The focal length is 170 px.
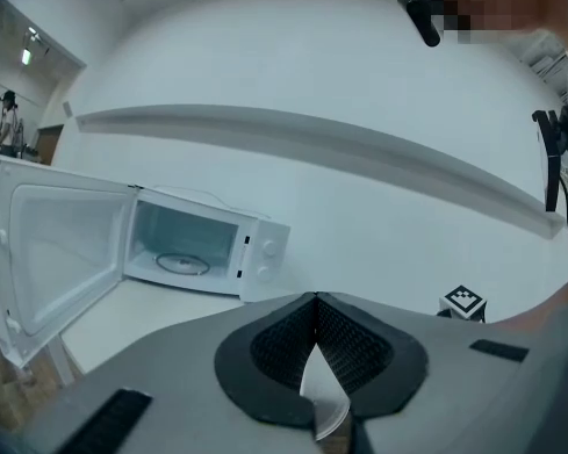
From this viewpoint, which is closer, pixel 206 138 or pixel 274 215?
pixel 274 215

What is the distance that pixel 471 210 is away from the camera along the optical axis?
0.606 m

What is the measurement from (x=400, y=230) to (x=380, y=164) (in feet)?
1.097

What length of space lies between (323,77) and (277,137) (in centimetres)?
37.3

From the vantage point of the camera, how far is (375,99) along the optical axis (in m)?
0.572

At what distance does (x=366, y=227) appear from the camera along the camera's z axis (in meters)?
0.738

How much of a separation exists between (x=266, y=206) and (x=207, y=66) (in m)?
0.908

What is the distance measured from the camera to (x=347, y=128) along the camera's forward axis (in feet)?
2.089

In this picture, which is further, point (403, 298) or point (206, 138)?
point (206, 138)

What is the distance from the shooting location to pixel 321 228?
2.569ft

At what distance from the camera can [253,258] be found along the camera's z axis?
19.73 inches

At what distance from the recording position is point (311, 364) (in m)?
0.314

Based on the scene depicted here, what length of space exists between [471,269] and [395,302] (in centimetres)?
47.4

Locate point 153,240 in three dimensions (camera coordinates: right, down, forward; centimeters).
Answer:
(-50.0, 6.2, 61.8)

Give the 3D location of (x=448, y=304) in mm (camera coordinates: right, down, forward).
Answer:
(257, 137, 198)

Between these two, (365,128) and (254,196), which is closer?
(365,128)

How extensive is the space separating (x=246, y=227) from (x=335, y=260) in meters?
0.455

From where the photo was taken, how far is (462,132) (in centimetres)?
48.1

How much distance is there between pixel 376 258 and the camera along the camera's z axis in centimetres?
72.8

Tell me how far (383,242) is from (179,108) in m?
1.327

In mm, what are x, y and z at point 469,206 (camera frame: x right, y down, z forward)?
(966, -85, 607)
